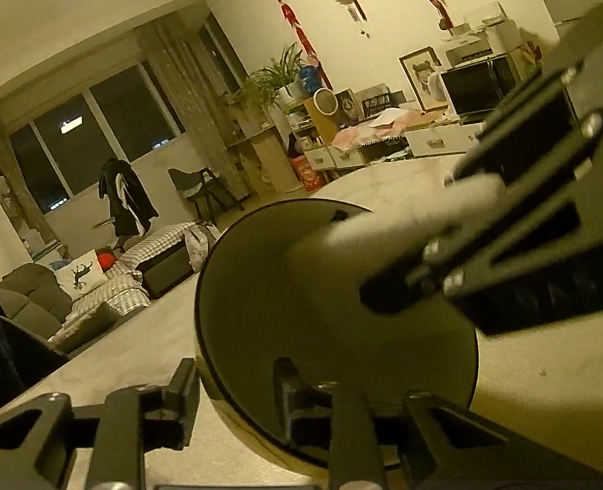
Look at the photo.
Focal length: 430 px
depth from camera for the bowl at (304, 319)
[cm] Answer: About 16.9 cm.
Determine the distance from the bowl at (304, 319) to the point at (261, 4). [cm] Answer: About 441.2 cm.
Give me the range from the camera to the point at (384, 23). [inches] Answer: About 109.5 in.
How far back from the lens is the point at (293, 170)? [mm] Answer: About 4917 mm.
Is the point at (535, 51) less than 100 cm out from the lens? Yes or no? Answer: No.
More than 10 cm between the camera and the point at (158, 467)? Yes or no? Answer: Yes.
